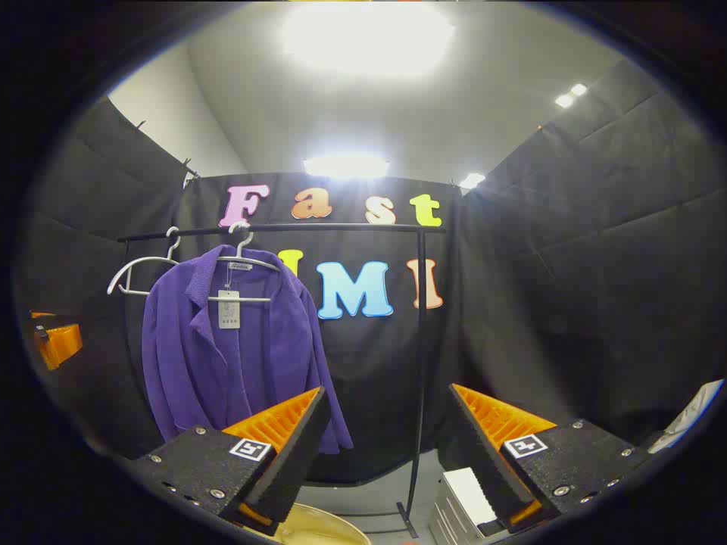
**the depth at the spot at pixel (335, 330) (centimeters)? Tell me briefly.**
I'd estimate 110.6 centimetres.

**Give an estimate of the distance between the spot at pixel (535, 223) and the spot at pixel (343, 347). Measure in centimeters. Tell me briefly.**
roughly 99.7 centimetres

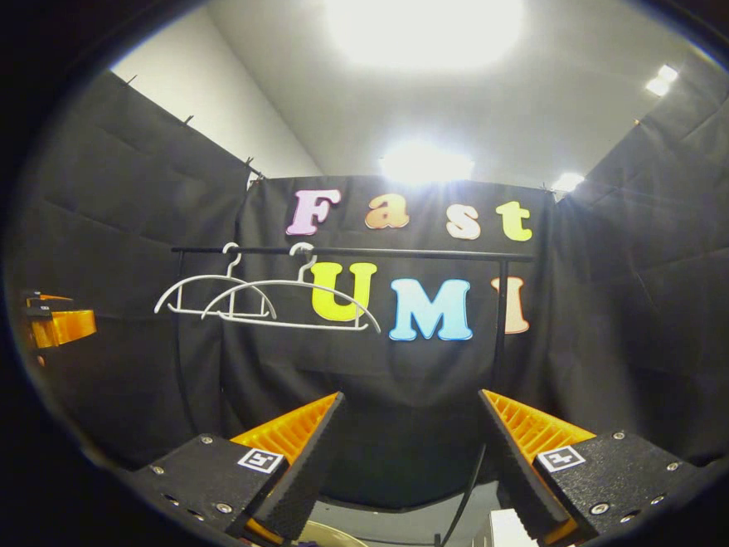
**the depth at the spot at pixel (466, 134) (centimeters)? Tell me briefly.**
I'd estimate 233.8 centimetres.

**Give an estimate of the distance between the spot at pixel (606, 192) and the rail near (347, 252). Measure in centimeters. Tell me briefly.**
roughly 90.4 centimetres

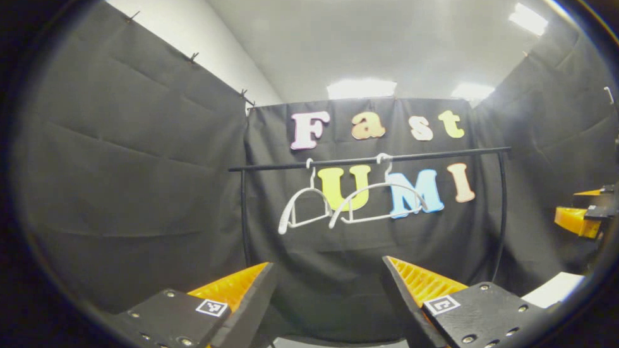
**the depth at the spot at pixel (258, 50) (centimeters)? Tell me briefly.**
I'd estimate 215.5 centimetres.

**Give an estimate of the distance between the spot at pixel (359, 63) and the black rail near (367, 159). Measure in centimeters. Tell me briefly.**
roughly 263.3 centimetres

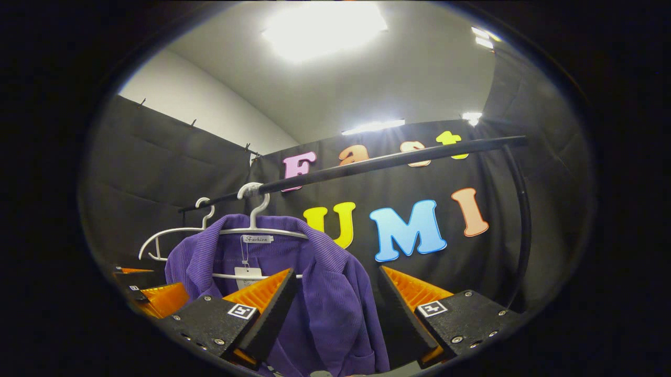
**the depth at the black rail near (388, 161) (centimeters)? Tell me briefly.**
I'd estimate 19.9 centimetres.

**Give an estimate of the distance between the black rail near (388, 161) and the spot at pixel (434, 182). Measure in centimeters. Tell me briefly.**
roughly 77.9 centimetres

